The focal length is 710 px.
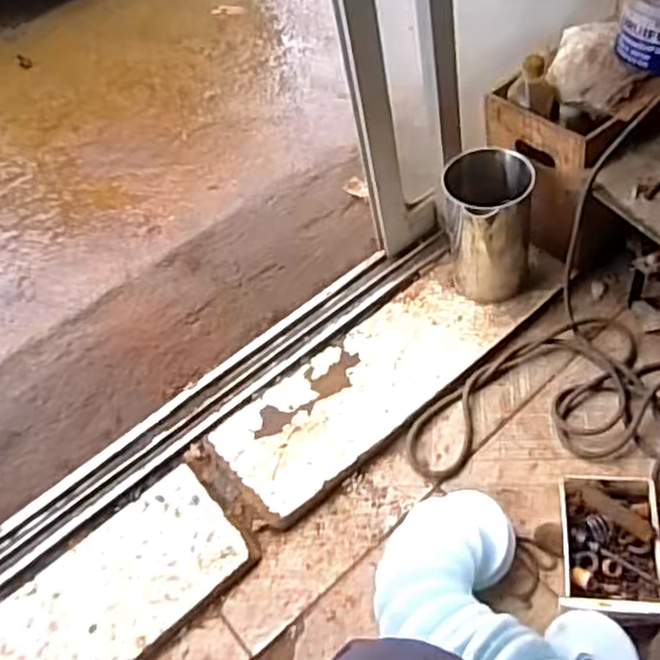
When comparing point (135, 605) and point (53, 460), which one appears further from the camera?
point (53, 460)

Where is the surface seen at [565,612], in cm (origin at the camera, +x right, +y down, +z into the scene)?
(27.1, 32.4, 77.9)

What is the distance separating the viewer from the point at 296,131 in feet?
4.653

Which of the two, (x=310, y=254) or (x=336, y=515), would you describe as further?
(x=310, y=254)

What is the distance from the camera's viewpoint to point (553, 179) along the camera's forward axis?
1115 millimetres

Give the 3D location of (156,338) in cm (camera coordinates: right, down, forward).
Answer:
(-27.5, 1.3, 121.2)

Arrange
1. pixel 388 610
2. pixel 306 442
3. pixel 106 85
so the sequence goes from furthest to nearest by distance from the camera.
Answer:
1. pixel 106 85
2. pixel 306 442
3. pixel 388 610

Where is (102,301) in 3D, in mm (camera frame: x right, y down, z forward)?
(-363, -46, 1223)

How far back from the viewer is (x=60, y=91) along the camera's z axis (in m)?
1.691

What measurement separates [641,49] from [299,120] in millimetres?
677

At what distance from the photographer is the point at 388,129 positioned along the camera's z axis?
1.055m

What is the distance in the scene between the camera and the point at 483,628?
75.0cm

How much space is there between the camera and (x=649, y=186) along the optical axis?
0.947 metres

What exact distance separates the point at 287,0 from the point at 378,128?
0.903m

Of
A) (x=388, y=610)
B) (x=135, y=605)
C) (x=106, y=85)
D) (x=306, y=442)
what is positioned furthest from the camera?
(x=106, y=85)

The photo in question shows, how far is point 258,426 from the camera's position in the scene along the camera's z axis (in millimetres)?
1094

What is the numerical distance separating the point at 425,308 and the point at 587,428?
1.112ft

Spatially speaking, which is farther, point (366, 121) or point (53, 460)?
point (53, 460)

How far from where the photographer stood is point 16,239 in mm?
1385

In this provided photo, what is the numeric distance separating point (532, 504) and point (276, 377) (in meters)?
0.444

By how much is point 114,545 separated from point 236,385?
28.0 centimetres

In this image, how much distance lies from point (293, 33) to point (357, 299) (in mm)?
792

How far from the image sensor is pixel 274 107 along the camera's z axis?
4.874ft
